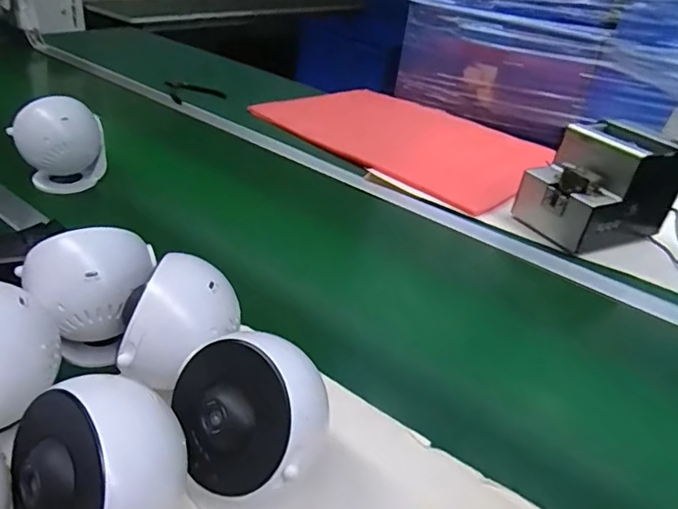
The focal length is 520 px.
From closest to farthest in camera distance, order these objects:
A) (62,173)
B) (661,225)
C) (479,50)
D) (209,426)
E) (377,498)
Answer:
(209,426) < (377,498) < (62,173) < (661,225) < (479,50)

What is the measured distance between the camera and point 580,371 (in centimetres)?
116.5

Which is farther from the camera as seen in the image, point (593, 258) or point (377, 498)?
point (593, 258)

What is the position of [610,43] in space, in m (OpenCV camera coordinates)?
(0.499, -0.390, 1.013)

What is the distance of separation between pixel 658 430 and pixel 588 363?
0.168 m

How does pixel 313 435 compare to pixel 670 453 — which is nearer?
pixel 313 435

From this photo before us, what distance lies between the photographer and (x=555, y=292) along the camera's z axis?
1.169m

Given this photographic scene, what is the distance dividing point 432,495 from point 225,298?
0.220 meters

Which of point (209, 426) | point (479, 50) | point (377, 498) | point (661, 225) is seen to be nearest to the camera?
point (209, 426)

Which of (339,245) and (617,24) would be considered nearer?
(617,24)

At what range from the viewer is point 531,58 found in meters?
1.099

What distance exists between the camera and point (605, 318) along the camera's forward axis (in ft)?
3.693

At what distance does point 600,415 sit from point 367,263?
587 millimetres

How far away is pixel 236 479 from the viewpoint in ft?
1.077

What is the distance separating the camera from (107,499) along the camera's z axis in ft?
0.871

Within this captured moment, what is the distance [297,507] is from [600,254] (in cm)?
58.9

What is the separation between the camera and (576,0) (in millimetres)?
1022

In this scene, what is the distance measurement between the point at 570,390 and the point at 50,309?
109.0 centimetres

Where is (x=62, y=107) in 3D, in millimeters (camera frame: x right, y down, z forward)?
(-369, -196, 674)

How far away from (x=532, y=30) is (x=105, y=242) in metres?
0.974

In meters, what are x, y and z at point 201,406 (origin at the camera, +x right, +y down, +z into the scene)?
(-0.089, 0.098, 0.333)

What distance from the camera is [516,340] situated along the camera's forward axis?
1.223 meters

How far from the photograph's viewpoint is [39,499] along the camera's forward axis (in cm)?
27.8
